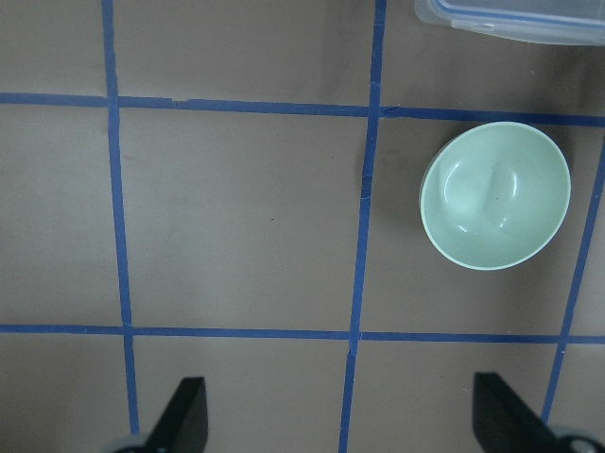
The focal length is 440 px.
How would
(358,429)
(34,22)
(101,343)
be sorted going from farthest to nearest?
(358,429)
(101,343)
(34,22)

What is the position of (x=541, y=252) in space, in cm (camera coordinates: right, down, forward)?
(25.1, 2.8, 46.6)

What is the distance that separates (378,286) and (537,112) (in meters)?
0.232

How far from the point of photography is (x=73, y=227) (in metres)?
0.440

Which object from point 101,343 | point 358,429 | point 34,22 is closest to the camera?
point 34,22

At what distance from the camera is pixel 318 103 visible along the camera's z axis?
1.363 feet

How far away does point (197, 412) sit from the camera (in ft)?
0.437

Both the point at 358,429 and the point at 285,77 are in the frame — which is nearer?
the point at 285,77

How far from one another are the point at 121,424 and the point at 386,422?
1.009ft

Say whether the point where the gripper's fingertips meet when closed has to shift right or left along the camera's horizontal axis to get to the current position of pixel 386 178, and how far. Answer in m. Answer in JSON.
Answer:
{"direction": "right", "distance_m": 0.070}

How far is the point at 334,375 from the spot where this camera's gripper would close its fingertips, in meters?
0.356

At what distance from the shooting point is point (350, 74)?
40.9 centimetres

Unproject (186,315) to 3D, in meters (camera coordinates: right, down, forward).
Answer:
(-0.126, 0.096, 0.471)

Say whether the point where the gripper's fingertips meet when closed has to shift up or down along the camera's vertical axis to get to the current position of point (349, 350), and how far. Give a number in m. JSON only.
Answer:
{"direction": "down", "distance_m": 0.081}

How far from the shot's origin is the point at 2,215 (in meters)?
0.434

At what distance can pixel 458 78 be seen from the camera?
0.414 meters

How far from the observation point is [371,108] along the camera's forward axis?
419mm

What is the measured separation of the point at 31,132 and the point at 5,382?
284 millimetres

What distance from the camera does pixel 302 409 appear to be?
50.8 cm

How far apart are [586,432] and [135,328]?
548 mm

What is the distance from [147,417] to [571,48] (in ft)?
1.926

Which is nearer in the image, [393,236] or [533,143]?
[533,143]

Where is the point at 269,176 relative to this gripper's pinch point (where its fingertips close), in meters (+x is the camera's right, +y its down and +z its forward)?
(-0.046, -0.108, 0.273)

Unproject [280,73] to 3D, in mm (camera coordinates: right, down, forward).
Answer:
(-22, -142, 407)

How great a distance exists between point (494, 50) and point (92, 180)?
1.319 feet

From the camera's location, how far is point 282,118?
418 mm

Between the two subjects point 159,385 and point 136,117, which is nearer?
point 136,117
